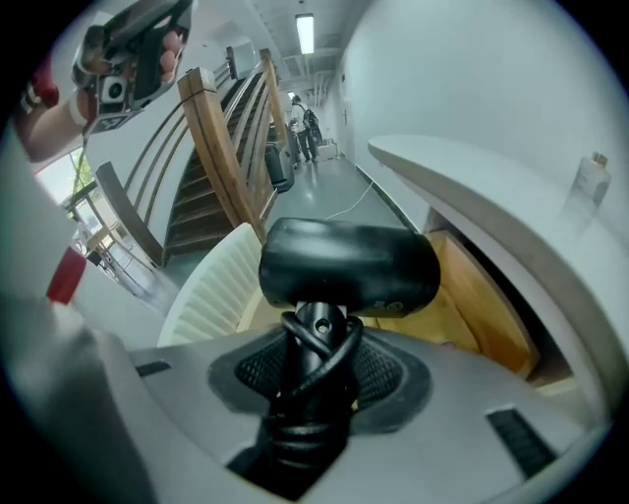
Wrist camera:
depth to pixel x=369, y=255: 0.088 m.
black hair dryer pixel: x=350, y=265
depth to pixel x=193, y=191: 1.422 m.
